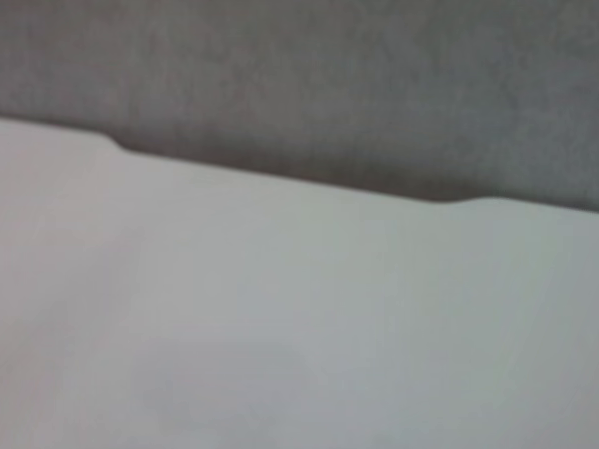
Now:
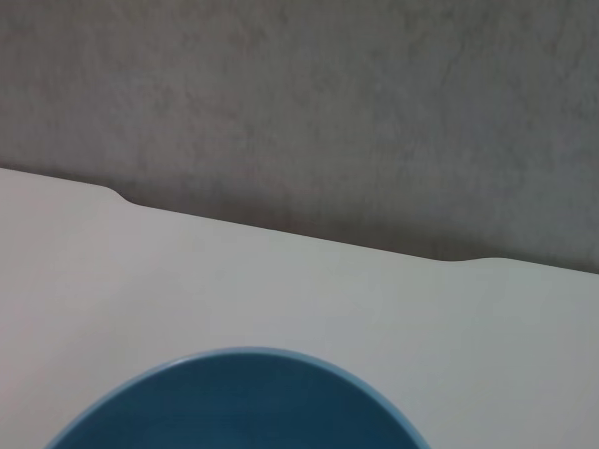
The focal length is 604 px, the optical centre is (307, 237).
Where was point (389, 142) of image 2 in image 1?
[379, 82]
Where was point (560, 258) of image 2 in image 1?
[556, 197]
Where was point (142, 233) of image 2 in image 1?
[136, 182]
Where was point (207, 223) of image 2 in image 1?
[200, 169]
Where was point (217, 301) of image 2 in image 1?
[208, 251]
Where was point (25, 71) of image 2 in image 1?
[10, 17]
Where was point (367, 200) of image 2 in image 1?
[359, 142]
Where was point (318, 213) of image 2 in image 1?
[311, 156]
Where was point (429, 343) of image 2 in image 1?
[416, 289]
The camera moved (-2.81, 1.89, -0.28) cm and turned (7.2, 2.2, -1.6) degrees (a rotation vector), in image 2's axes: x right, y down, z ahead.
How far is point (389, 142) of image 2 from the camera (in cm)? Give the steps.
Match in image 1: (379, 82)
Lens distortion: small
With the camera's turn undone = (379, 82) rotated by (-7.2, -2.2, 1.6) degrees = (357, 163)
Disparity in x = 357 - 389 = -32 px
Pixels from centre = 357 - 307 = 50 px
Depth = (focal length × move right - pixels from centre × move ahead) / disparity = (604 × (-2.81) - 50 × (-0.28)) / (-32) = (-1697.24 - (-14)) / (-32) = -1683.24 / (-32) = 52.6 cm
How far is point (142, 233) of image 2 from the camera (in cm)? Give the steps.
Match in image 1: (136, 182)
Lens distortion: small
With the camera's turn undone = (136, 182) rotated by (-7.2, -2.2, 1.6) degrees = (112, 253)
Disparity in x = 112 - 142 = -30 px
Pixels from centre = 112 - 307 = -195 px
Depth = (focal length × move right - pixels from centre × move ahead) / disparity = (604 × (-2.81) - (-195) × (-0.28)) / (-30) = (-1697.24 - 54.6) / (-30) = -1751.84 / (-30) = 58.4 cm
